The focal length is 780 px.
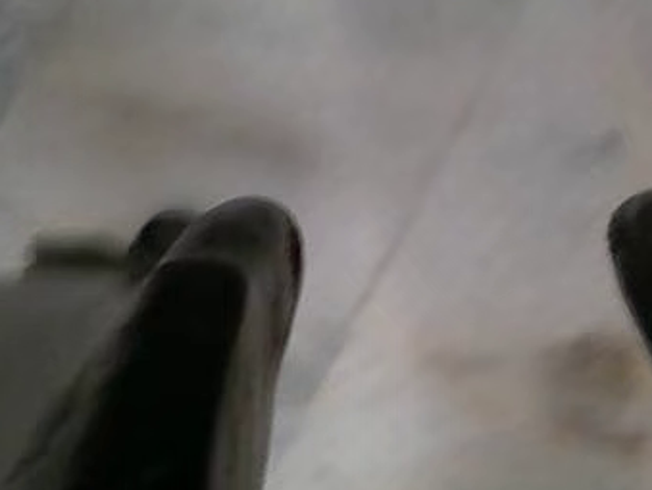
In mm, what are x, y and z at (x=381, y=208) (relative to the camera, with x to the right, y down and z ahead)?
(45, -29, 632)

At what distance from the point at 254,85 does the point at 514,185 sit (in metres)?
0.226

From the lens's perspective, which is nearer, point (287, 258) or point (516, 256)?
point (287, 258)

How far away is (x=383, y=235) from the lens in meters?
0.635

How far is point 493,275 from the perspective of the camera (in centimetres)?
64.5

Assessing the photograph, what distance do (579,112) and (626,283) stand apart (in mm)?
573

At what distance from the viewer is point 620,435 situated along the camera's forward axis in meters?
0.675

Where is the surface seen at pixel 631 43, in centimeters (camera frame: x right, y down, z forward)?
(25.3, -16.7, 62.7)

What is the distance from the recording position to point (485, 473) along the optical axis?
671 millimetres

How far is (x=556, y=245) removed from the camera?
64.5 cm

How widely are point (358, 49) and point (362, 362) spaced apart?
0.254 m

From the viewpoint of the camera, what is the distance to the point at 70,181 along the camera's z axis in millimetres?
614

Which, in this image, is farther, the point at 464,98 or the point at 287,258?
the point at 464,98

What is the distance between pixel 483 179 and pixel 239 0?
24.3cm

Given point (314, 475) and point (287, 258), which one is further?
point (314, 475)

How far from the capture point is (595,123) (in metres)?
0.633

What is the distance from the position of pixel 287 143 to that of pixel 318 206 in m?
0.056

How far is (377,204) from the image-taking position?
631mm

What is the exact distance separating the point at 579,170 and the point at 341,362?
0.826ft

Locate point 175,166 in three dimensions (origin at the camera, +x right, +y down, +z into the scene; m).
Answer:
(-0.118, -0.062, 0.616)

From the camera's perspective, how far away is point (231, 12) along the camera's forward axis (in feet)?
1.980
